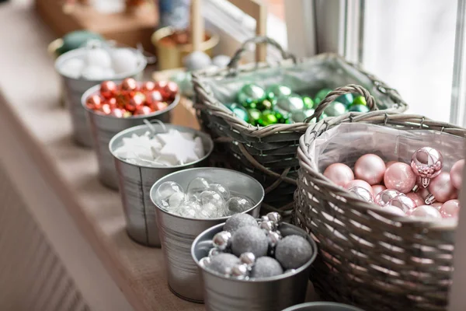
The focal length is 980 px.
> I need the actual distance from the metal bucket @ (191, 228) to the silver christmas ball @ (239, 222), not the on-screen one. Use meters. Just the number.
0.08
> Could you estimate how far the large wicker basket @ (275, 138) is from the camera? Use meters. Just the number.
1.27
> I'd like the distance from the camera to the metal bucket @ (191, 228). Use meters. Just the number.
1.19
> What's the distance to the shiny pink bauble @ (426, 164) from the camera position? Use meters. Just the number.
1.20
